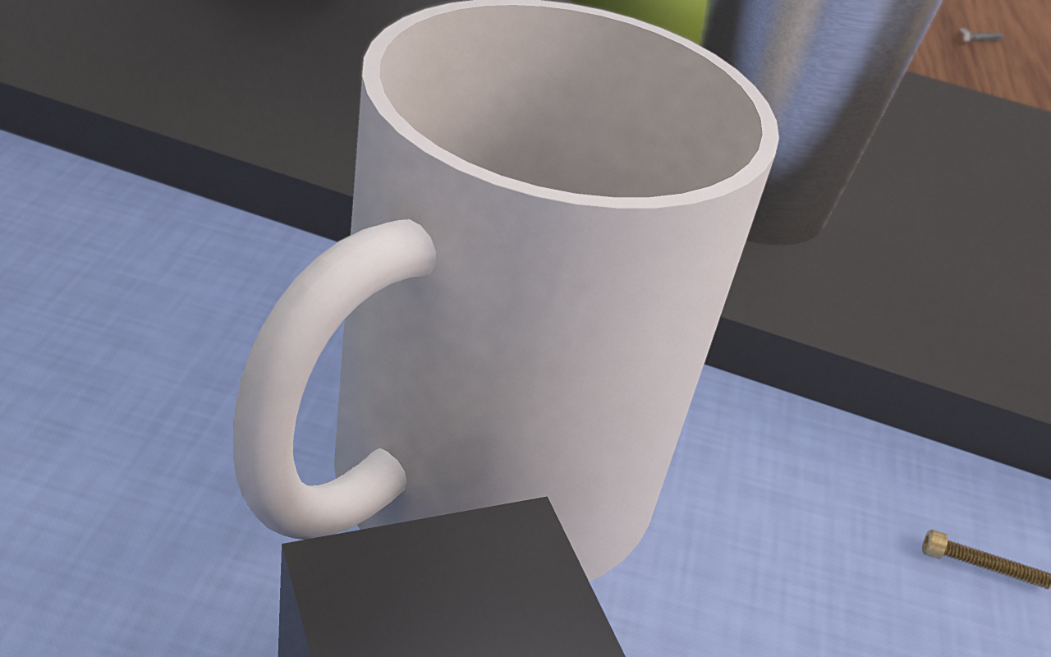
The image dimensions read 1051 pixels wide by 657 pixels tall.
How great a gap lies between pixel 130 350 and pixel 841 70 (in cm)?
19.0

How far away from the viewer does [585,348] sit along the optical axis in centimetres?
19.5

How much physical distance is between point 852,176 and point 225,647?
0.248m

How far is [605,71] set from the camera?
239 mm

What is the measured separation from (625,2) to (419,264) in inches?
8.40

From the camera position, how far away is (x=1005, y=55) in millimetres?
511

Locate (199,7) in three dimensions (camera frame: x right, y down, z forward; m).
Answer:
(-0.111, -0.109, 0.387)

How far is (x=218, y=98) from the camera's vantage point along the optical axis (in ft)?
1.124

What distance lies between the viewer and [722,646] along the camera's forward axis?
0.777ft

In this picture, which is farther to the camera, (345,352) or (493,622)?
(345,352)

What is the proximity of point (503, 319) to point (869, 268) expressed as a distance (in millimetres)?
170

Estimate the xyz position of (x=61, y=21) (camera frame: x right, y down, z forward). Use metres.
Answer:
(-0.149, -0.098, 0.364)

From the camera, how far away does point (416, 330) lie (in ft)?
0.663

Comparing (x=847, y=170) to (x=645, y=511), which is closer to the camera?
(x=645, y=511)

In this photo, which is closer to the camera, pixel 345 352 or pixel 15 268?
pixel 345 352

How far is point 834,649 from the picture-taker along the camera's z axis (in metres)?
0.241

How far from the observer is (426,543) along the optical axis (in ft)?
0.599
